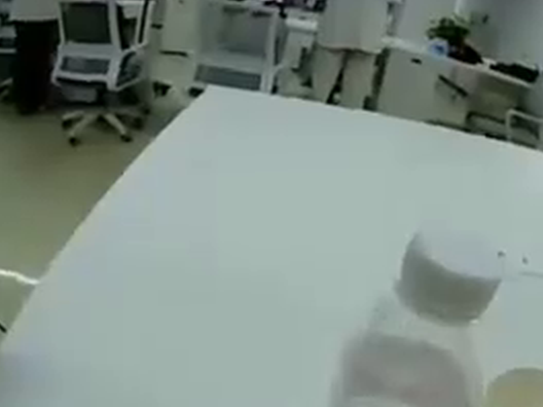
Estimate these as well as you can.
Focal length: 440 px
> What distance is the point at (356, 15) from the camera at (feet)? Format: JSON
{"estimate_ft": 8.1}
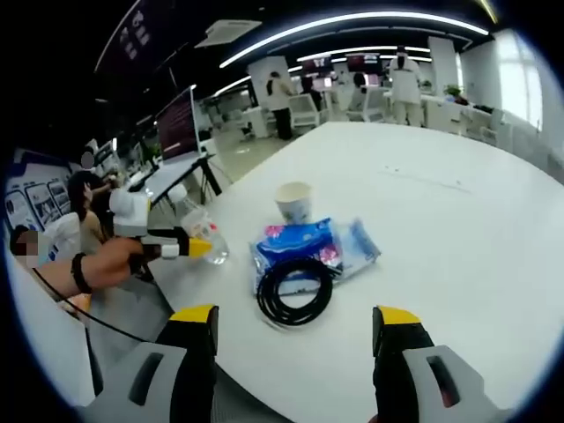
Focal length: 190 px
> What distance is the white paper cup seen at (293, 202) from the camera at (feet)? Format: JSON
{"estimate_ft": 1.1}
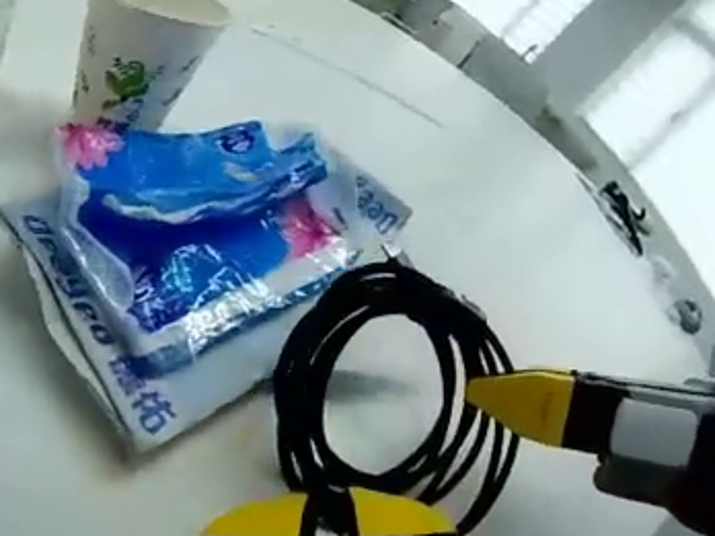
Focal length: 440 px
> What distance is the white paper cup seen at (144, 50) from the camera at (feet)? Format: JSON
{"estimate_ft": 0.5}
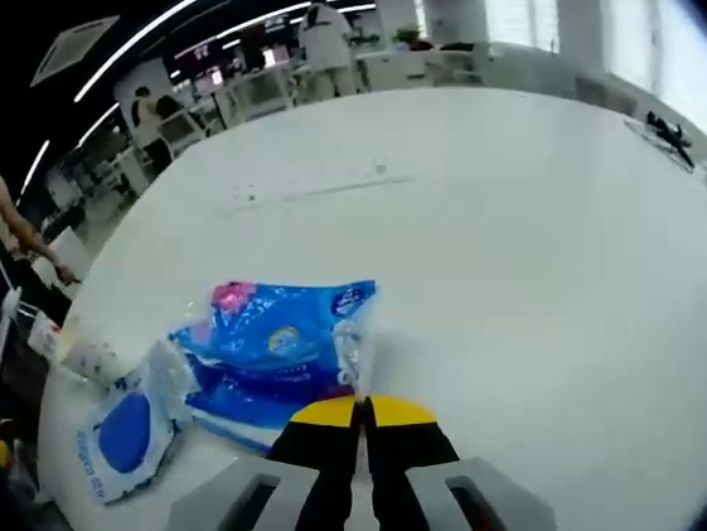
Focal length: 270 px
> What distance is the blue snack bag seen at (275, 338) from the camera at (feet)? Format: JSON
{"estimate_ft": 0.4}
